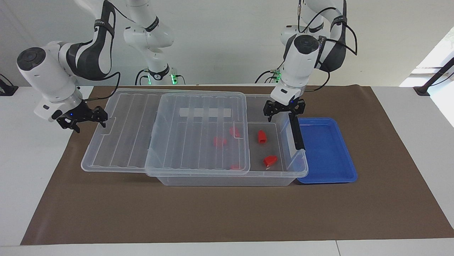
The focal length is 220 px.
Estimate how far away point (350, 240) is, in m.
0.795
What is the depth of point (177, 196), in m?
0.877
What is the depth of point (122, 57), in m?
1.777
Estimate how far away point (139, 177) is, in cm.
92.0
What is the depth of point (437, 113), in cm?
117.4
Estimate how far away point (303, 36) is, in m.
0.613
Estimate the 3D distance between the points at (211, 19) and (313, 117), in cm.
101.4
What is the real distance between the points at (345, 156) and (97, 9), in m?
1.090
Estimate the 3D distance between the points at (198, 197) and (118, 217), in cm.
30.6
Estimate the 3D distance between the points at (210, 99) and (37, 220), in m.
0.803
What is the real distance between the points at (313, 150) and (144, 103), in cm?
78.1
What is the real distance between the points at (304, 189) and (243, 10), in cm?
125.6
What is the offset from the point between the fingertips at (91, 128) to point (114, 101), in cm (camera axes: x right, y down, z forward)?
4.8, -11.0, 7.4
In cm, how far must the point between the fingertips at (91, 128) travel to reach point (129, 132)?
15.1
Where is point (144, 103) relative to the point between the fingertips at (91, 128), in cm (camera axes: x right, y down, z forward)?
17.5, -10.5, 7.7
